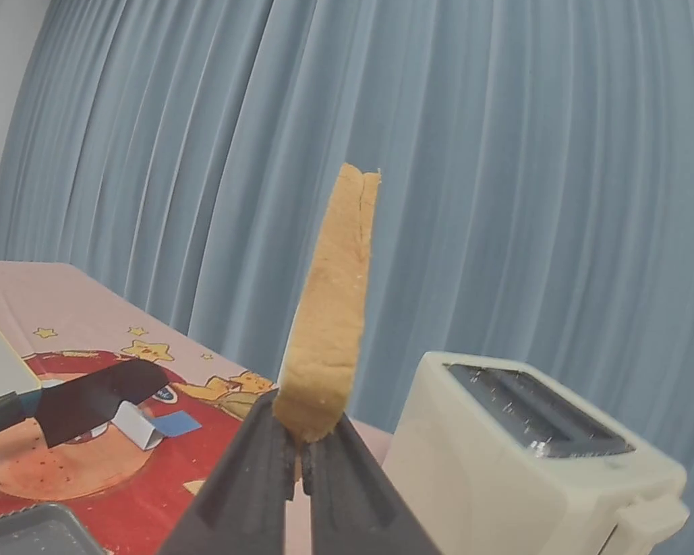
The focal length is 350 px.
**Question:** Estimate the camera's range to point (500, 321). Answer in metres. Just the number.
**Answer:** 0.872

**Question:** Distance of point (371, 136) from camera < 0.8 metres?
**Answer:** no

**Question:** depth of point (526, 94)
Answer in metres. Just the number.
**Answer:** 0.798

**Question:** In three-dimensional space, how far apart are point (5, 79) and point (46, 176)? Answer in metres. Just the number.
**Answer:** 1.615

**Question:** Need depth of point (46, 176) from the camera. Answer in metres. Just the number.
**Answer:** 1.722

